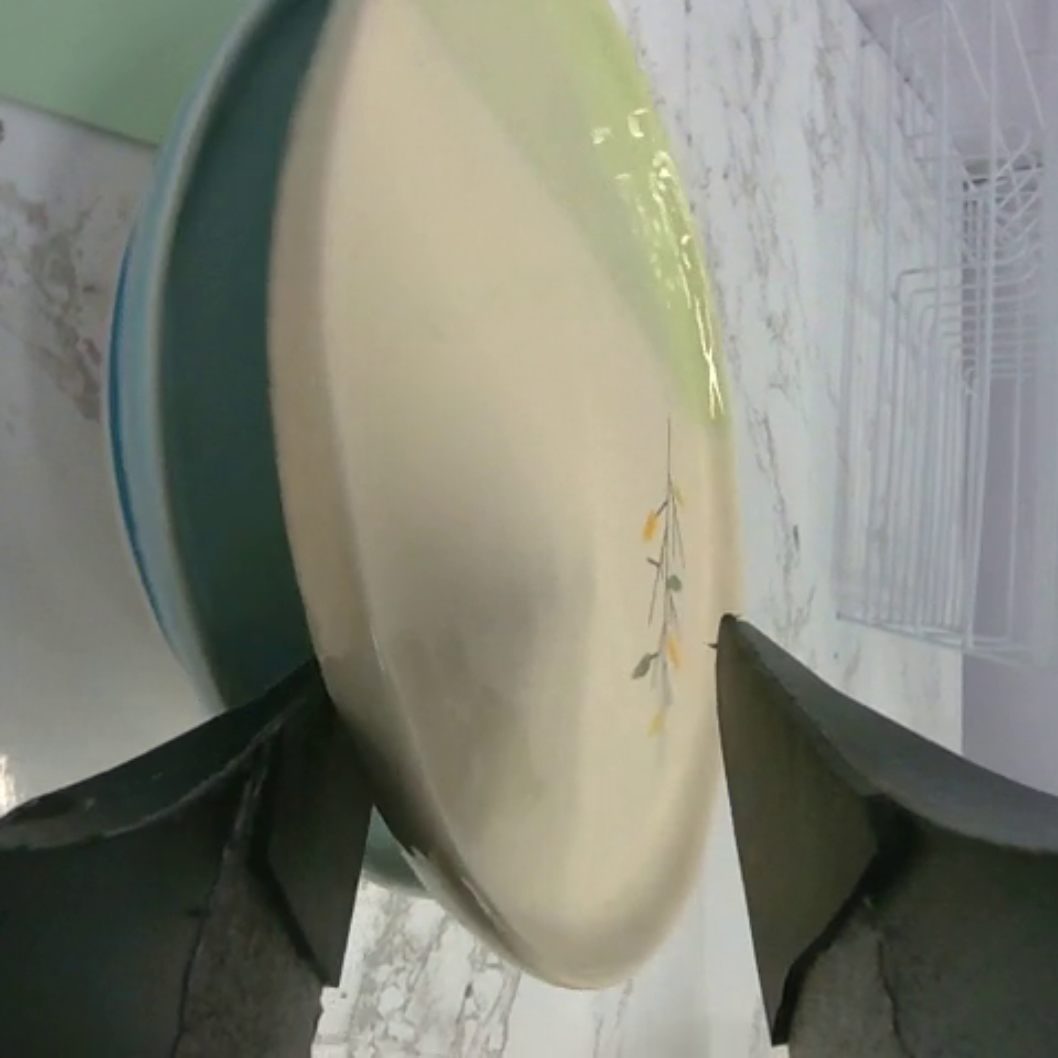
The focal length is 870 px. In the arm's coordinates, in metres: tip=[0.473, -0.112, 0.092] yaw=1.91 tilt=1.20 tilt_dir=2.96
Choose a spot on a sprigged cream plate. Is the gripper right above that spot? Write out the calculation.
Sprigged cream plate: at (534, 662)
Spot straight below the gripper: (493, 637)
Offset right in the image ≈ 0.016 m
Offset up in the image ≈ -0.006 m
Image right, in the arm's axes = (cos(yaw), sin(yaw)) = (cos(1.91), sin(1.91)) = (-0.333, 0.943)
Image up, in the arm's axes = (-sin(yaw), cos(yaw)) = (-0.943, -0.333)
Move = offset right × image right + offset up × image up = 0.016 × (-0.333, 0.943) + (-0.006) × (-0.943, -0.333) = (0.000, 0.017) m
New position = tip + move = (0.473, -0.112) + (0.000, 0.017) = (0.473, -0.095) m
Distance to move = √(0.000² + 0.017²) = 0.017 m
Lined up (within 0.02 m)? 0.017 < 0.02, so yes
